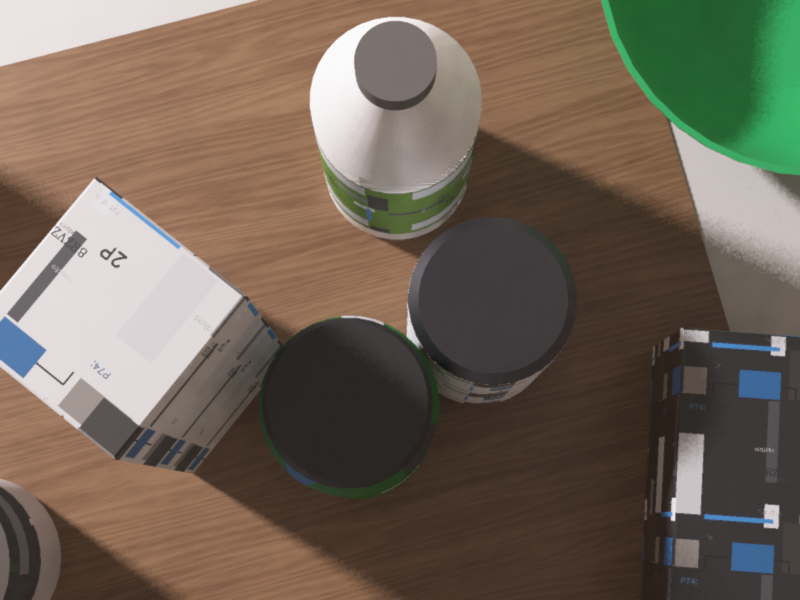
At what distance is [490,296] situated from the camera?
599mm

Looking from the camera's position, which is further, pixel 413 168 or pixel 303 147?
pixel 303 147

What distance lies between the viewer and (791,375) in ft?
2.10

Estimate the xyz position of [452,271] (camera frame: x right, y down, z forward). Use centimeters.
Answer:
(2.0, -1.1, 60.1)

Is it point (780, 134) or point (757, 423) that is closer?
point (757, 423)

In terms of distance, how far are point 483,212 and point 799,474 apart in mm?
192

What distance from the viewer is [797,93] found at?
0.73 m

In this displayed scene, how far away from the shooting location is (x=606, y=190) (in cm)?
72.9

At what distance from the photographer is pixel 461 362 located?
59.6 centimetres

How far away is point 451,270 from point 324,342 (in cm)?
6.0

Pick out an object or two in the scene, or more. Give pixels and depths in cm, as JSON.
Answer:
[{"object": "can", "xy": [490, 308], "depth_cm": 59.9}, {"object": "jar", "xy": [349, 407], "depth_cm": 57.6}]

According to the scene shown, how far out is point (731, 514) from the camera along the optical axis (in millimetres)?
632

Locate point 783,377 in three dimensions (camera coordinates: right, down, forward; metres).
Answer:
(0.158, 0.032, 0.640)

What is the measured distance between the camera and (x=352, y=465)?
57.3 cm

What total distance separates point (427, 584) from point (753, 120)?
0.26m

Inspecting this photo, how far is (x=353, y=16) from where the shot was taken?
741 mm

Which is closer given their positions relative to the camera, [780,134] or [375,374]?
[375,374]

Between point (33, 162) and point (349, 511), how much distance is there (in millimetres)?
222
